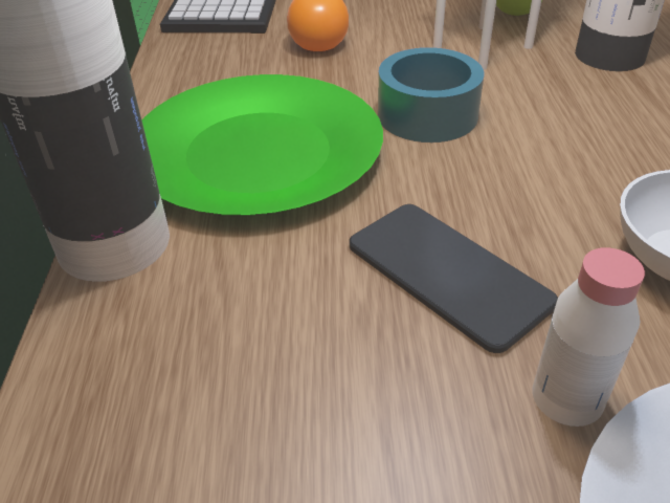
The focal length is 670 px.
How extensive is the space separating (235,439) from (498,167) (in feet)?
1.130

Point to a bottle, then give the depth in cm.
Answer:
(589,339), 35.4 cm

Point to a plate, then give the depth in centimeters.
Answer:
[260, 144], 63.3 centimeters

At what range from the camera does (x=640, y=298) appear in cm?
48.1

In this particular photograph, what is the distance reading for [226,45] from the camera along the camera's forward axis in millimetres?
799

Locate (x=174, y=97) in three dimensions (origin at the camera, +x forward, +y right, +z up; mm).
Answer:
(668, -160, 153)

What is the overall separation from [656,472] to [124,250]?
1.230ft

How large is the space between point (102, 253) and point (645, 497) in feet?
1.253

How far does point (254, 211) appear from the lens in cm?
53.3

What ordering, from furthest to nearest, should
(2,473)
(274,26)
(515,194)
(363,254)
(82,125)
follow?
(274,26)
(515,194)
(363,254)
(82,125)
(2,473)

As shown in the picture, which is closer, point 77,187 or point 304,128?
point 77,187

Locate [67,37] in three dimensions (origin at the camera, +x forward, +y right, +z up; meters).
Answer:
(0.387, -0.154, 0.123)

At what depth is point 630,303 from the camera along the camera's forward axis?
348 mm

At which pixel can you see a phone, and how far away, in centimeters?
[454,277], 48.9 centimeters

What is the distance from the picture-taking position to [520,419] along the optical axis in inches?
16.07

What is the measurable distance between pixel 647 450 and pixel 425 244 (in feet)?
0.690

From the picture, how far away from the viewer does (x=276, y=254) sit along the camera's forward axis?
524 mm

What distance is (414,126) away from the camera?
62.7 cm

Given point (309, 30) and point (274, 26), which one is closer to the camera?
point (309, 30)

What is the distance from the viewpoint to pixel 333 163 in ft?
1.967
